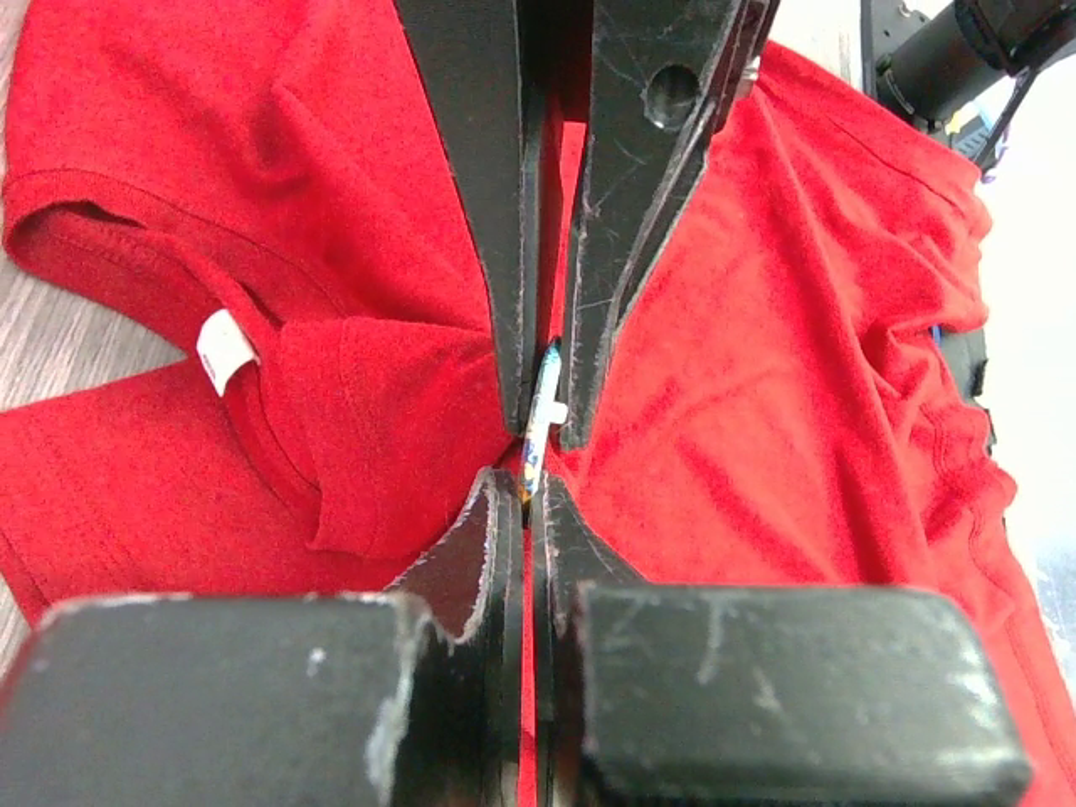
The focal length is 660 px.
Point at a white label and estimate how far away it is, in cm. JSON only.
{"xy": [226, 348], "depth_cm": 24.2}
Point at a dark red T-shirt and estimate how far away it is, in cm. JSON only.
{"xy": [237, 158], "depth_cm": 27.3}
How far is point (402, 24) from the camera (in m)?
0.100
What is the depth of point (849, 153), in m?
0.423
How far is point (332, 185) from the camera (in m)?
0.281
